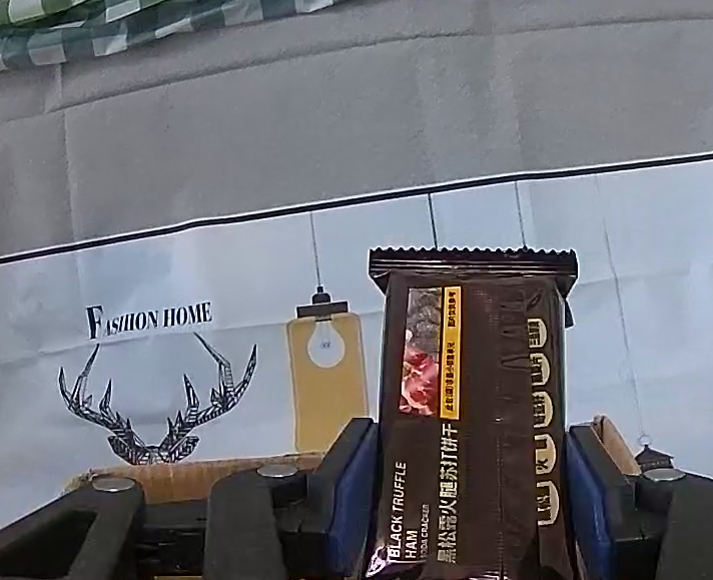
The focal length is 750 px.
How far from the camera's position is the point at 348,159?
1.956ft

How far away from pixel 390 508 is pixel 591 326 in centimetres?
46.0

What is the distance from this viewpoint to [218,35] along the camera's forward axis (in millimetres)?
603

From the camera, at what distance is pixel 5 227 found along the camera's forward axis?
63.3cm

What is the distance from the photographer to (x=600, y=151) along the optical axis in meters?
0.57

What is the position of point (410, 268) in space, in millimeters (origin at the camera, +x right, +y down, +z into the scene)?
(13, -5, 176)

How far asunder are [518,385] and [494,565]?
3.9 cm

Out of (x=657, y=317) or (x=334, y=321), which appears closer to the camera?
(x=657, y=317)

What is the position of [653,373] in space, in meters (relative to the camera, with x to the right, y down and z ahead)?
(0.219, 0.063, 0.526)

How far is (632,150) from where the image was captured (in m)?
0.56

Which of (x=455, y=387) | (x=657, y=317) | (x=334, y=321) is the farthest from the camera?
(x=334, y=321)

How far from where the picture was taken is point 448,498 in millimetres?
125

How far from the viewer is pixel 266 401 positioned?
23.43 inches

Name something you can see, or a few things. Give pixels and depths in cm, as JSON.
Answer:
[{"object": "dark glossy cracker bar", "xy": [475, 425], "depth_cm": 13.6}]

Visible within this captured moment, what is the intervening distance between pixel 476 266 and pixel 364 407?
0.42m

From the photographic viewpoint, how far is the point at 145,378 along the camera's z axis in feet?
2.00

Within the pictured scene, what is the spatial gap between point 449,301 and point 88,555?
0.10m

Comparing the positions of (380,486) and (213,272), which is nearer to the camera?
(380,486)
